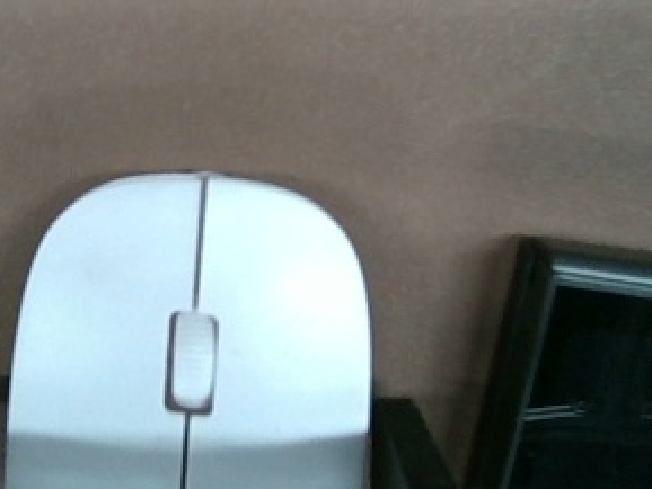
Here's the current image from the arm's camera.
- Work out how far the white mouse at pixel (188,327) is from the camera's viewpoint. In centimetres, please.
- 13.4 centimetres.
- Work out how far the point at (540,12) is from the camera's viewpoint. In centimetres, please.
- 14.3 centimetres.
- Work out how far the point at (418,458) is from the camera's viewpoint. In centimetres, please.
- 14.3 centimetres.
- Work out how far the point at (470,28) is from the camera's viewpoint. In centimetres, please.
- 14.3 centimetres.
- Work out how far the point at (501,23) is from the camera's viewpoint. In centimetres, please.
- 14.3 centimetres.
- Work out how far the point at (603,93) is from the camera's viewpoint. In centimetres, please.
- 14.8 centimetres.
